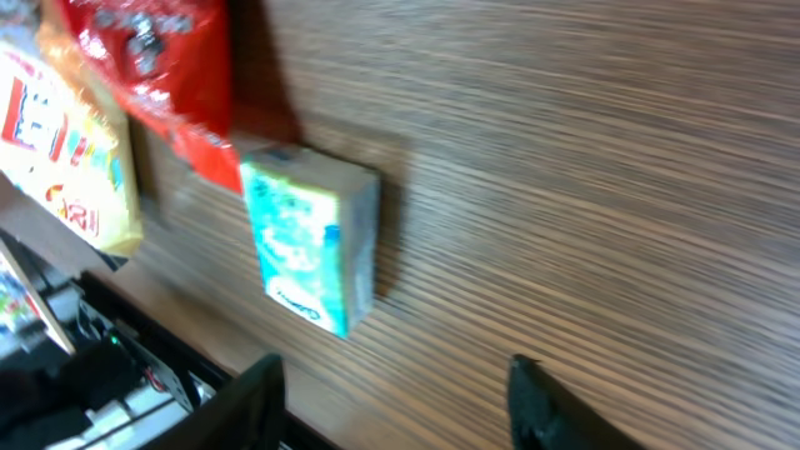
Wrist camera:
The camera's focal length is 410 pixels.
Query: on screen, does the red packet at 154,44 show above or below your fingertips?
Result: In the picture, the red packet at 154,44 is above the fingertips.
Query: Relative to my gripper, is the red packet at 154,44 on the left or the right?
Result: My answer: left.
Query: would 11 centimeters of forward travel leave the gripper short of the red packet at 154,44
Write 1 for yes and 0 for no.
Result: 0
